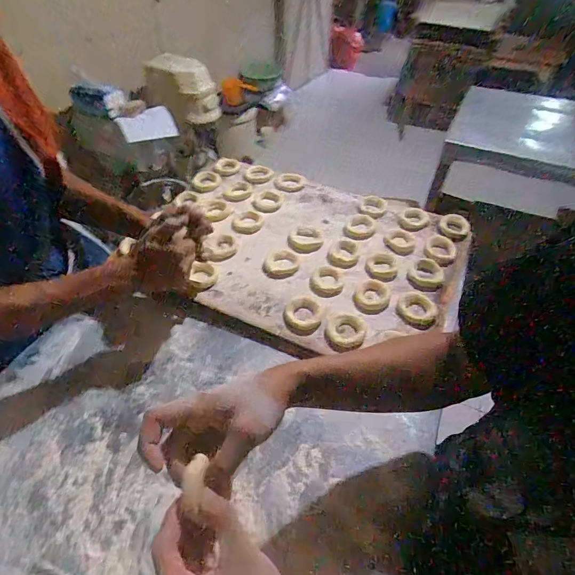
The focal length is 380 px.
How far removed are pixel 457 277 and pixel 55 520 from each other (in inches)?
28.16

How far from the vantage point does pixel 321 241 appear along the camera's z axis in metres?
0.79

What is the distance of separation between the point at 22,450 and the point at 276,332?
1.299 ft

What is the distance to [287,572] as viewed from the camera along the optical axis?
44.2 cm

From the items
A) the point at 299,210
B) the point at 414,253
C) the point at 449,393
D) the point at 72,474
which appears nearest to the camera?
the point at 449,393

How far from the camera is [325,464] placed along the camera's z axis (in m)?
0.52

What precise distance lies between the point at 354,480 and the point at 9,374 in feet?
1.80

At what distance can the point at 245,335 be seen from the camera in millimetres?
652

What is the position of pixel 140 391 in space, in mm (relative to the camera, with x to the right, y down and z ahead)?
(-229, 161, 598)

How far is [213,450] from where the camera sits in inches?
13.13

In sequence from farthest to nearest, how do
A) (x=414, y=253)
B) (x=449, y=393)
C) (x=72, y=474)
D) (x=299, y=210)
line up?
(x=299, y=210)
(x=414, y=253)
(x=72, y=474)
(x=449, y=393)

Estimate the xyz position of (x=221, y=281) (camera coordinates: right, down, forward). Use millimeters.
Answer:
(-125, -12, 721)

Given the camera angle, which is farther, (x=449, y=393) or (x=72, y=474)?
(x=72, y=474)

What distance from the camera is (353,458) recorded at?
521mm

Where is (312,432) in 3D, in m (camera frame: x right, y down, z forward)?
(0.036, 0.206, 0.545)

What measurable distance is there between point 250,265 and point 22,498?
18.96 inches

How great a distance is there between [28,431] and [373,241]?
668 mm

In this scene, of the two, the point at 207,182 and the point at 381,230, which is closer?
the point at 381,230

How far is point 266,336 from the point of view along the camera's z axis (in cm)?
64.4

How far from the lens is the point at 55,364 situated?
62.8cm

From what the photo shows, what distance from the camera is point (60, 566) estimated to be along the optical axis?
0.45 m

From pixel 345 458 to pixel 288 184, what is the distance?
0.62 m
